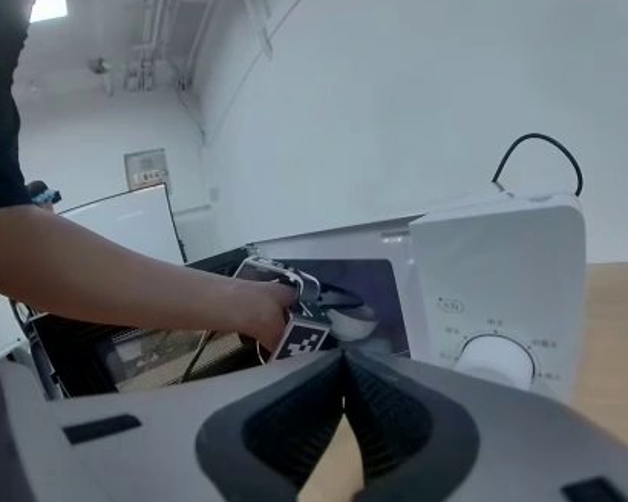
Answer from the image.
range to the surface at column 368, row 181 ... 84 cm
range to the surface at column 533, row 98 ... 33 cm
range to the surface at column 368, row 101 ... 71 cm
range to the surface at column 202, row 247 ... 243 cm
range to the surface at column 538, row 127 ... 35 cm
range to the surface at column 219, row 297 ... 23 cm
